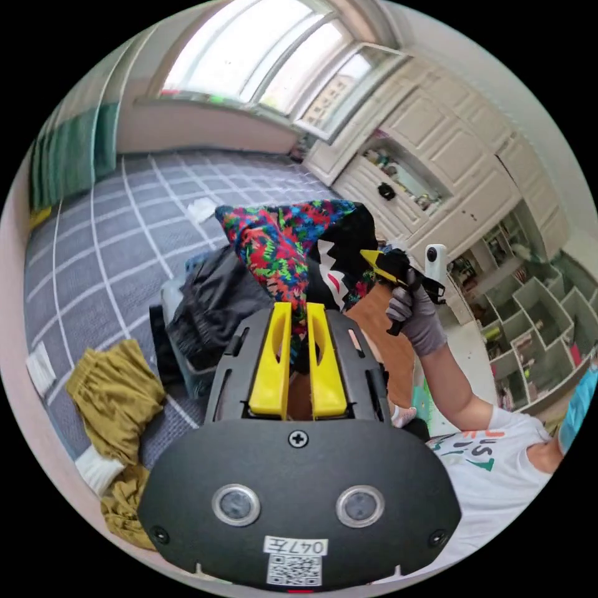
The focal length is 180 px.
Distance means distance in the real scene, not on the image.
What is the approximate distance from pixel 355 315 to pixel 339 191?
7.483 ft

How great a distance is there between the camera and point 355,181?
92.64 inches

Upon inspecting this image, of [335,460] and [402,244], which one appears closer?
[335,460]

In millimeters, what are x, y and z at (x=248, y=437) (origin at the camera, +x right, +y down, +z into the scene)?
(-17, 44, 44)

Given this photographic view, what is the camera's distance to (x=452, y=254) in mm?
2171

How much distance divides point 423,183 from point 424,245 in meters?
1.110

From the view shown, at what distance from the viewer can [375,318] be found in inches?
57.86

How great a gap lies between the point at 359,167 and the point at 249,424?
3145 mm

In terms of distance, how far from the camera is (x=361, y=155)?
2088 mm

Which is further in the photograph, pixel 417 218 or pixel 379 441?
pixel 417 218

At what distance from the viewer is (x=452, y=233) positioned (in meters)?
2.011

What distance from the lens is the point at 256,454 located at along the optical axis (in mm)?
40

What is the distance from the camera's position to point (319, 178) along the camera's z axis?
249.1cm

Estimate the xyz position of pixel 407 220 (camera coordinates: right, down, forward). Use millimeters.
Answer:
(1720, -1264, 2316)

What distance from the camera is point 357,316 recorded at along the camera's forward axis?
131.3 cm

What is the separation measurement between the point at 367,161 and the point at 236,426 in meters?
3.157

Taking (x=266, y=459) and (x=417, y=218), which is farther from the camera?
(x=417, y=218)

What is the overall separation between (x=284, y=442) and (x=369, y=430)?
1.11 inches

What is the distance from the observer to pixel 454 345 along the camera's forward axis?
2.488m

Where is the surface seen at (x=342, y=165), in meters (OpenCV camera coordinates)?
(0.664, -2.071, 2.231)

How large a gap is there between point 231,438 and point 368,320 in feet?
4.819
